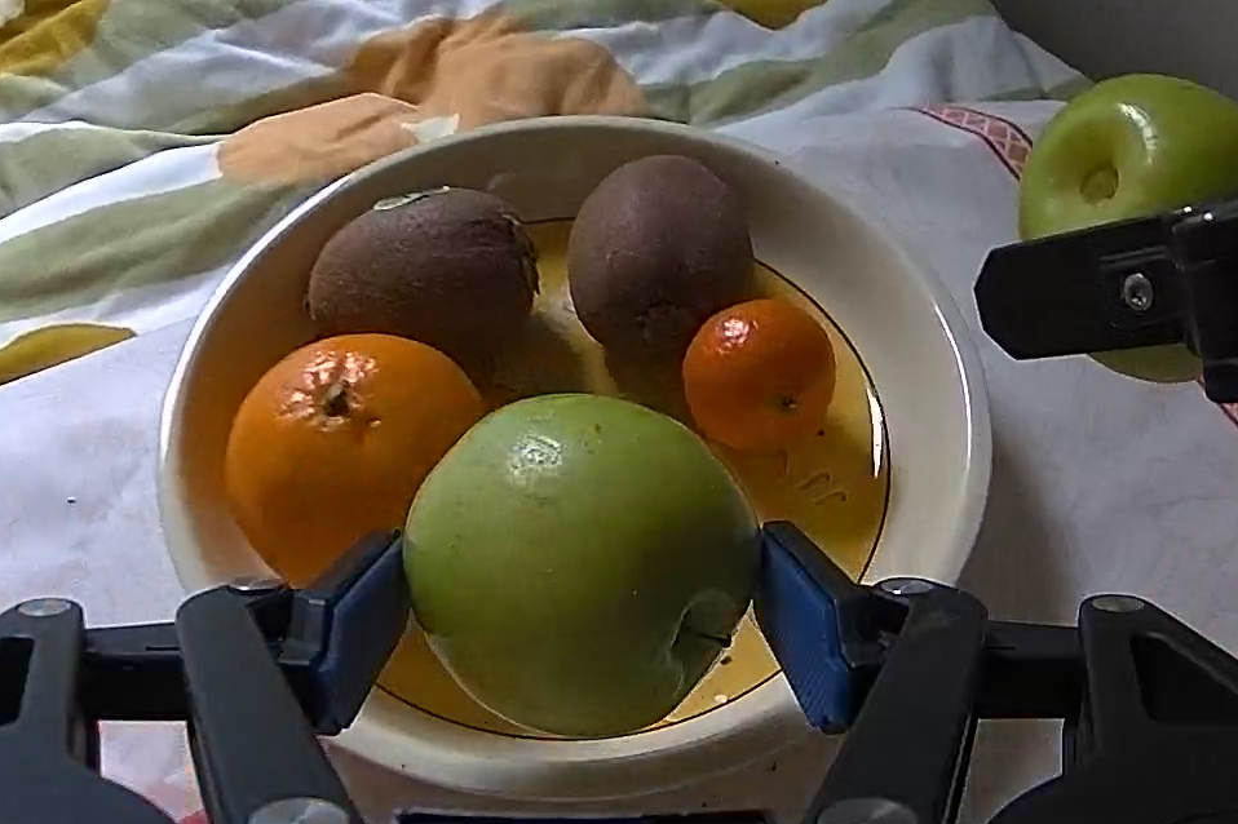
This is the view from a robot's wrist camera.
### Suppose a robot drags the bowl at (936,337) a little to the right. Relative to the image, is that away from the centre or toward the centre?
Away from the centre

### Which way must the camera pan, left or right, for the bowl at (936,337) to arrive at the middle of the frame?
Right

